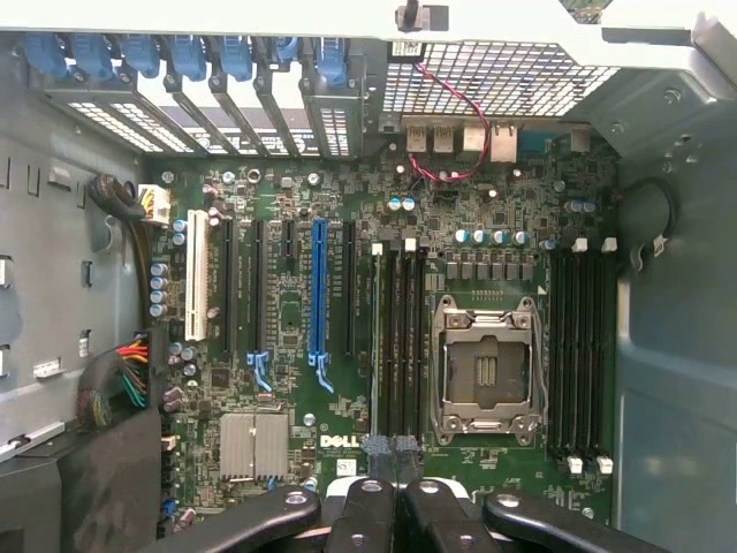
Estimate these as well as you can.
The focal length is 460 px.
Operator: What is the distance between the camera and the point at (149, 116)? Roughly is fine.
Robot: Somewhere near 24 centimeters.
Operator: Please compute the straight-line distance between the point at (149, 116) and the point at (480, 457). Roughly is fine.
Robot: Approximately 30 centimeters.
Operator: 70 centimeters: is the point at (583, 165) farther than that from the camera? Return a boolean.
Robot: false
Operator: From this vantage point, how far off is the point at (200, 489)? Roughly is fine.
Robot: Close to 31 centimeters.
Operator: distance from the point at (597, 378) to the point at (200, 489)? Roughly is fine.
Robot: Approximately 29 centimeters.
